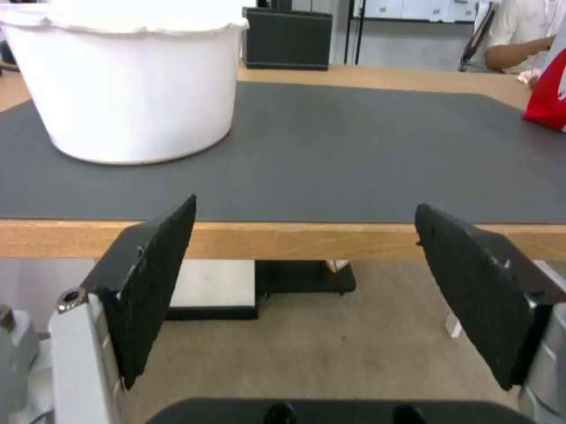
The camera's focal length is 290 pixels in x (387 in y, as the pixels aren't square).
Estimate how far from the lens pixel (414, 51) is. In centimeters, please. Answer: 290.3 cm
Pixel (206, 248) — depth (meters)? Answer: 0.236 m
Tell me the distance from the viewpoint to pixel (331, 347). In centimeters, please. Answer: 110.8 cm
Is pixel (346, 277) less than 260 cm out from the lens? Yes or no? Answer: yes
